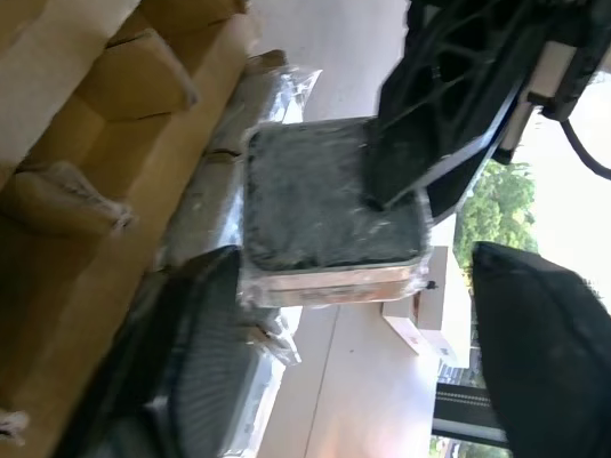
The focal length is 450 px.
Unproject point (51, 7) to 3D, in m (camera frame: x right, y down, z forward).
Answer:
(-0.060, -0.052, 0.106)

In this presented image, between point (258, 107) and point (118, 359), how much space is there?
0.397ft

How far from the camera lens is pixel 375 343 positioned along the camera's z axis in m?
0.386

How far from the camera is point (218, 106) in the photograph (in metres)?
0.164

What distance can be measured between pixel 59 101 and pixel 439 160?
0.090 meters

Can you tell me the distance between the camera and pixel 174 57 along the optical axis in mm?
132

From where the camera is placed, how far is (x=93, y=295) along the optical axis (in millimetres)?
115

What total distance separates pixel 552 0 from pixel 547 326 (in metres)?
0.087

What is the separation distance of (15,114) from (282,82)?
97mm

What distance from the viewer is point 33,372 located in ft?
0.335

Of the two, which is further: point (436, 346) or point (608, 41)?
point (436, 346)

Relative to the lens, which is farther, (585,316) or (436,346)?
(436,346)

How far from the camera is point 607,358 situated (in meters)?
0.060

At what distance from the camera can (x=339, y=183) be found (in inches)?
4.33

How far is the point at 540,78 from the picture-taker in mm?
127

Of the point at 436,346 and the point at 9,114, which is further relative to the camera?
the point at 436,346

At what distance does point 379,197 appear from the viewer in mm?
105

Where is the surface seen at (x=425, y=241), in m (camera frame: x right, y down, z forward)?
(0.027, 0.003, 0.101)

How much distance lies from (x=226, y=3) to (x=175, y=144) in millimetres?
62

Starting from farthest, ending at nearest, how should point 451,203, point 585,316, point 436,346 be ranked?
point 436,346, point 451,203, point 585,316

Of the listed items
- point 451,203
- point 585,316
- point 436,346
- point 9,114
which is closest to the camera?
point 585,316

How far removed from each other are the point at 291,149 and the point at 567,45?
0.080m

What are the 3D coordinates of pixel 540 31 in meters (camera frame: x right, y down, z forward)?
(0.059, -0.050, 0.111)
